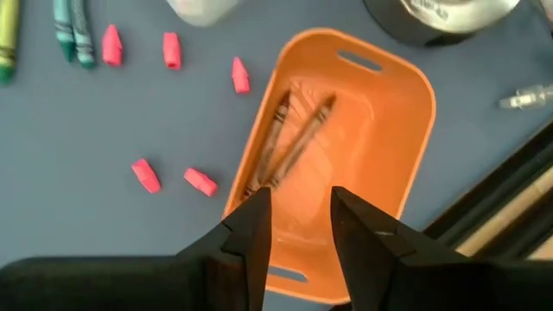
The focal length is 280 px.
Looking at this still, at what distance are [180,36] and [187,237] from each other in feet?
0.485

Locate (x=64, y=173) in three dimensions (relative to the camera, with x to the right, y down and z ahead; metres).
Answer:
(-0.149, 0.014, 0.196)

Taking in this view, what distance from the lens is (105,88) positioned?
196 mm

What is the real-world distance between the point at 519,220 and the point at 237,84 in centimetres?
28.0

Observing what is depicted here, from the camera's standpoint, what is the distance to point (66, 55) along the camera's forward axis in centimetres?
18.7

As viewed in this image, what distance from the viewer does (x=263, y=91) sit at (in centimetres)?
21.5

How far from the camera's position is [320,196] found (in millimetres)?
227

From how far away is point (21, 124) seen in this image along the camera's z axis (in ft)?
0.621

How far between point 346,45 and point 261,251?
137 millimetres

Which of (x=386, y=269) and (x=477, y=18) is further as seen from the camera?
(x=477, y=18)

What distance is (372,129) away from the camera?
224 millimetres

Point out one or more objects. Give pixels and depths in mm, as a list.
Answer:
- orange plastic tray (393,130): 204 mm

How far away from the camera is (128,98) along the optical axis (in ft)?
0.653

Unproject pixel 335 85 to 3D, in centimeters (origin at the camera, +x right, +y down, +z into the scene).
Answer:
(4.5, -5.2, 21.6)

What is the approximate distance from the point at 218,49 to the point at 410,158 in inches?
6.04

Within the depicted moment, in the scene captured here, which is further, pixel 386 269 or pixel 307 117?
pixel 307 117

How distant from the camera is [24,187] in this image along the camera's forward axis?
0.633ft

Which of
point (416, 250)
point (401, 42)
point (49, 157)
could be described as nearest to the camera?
point (416, 250)
